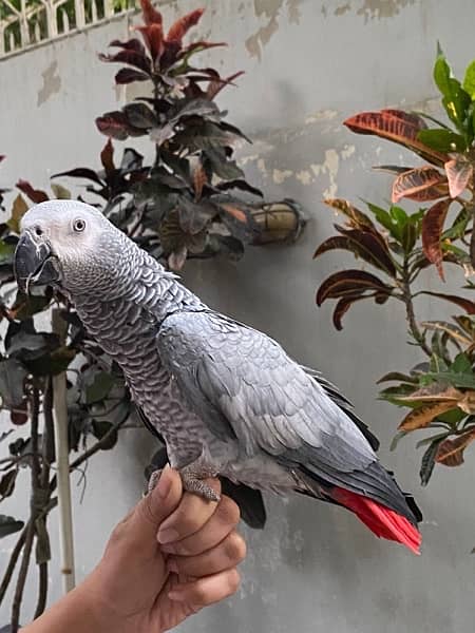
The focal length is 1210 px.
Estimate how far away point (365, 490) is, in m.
0.767
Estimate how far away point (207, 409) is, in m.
0.748
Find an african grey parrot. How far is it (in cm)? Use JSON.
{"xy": [211, 375], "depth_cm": 74.9}
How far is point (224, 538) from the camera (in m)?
0.777
